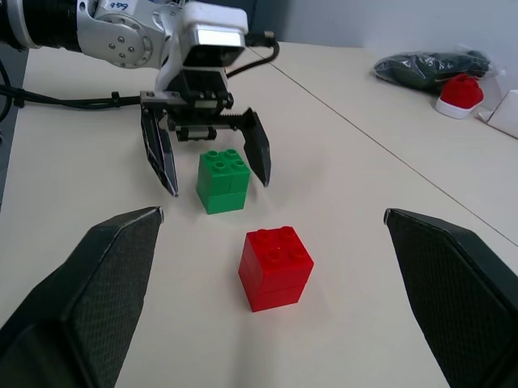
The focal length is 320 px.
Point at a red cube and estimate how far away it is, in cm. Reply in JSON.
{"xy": [275, 267], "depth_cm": 16.7}
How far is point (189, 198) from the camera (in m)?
0.255
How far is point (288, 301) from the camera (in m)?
0.192
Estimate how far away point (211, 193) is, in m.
0.232
